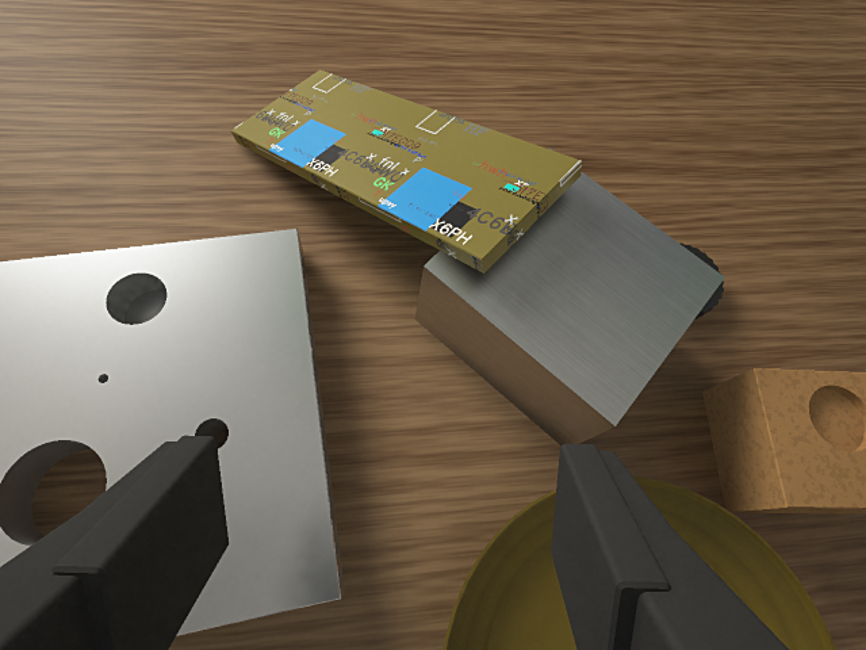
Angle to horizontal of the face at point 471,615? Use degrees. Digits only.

33

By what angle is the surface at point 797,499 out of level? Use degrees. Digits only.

1

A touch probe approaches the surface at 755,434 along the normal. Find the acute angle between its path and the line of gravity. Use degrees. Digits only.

90

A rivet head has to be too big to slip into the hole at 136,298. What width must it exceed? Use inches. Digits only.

1

